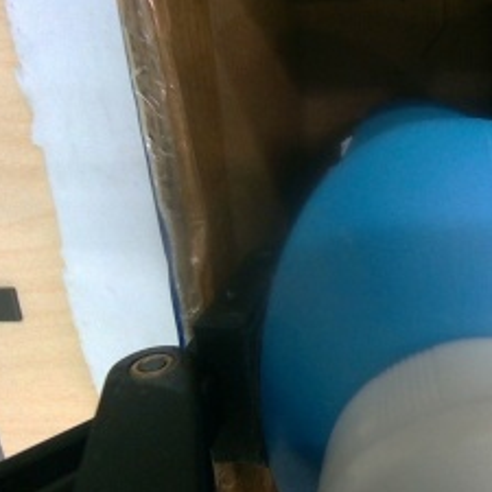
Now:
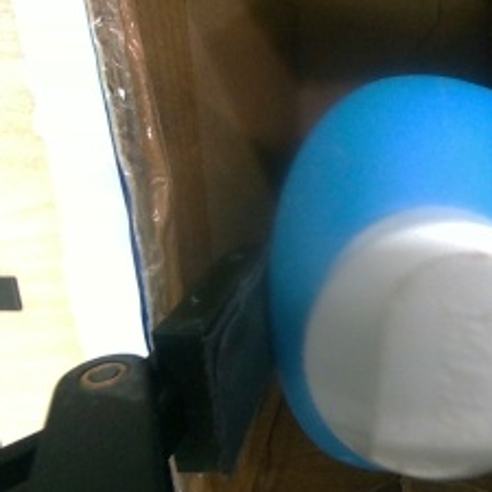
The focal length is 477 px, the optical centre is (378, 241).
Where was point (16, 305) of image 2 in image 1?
[16, 315]
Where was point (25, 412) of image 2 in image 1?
[27, 422]
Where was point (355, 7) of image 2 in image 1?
[359, 15]
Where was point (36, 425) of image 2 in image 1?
[39, 434]
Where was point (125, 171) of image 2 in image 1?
[162, 218]
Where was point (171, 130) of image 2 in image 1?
[203, 171]
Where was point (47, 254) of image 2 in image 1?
[47, 264]
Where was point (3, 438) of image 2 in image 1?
[5, 448]
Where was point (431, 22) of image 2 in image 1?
[436, 30]
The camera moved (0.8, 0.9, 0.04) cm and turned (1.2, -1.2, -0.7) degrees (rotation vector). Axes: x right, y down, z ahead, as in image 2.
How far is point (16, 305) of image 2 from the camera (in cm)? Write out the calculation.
In image 1: (16, 315)
Lens distortion: too large to triangulate
Depth ≈ 28.1 cm
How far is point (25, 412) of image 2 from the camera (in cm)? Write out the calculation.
In image 1: (27, 422)
Lens distortion: too large to triangulate
Depth ≈ 30.3 cm
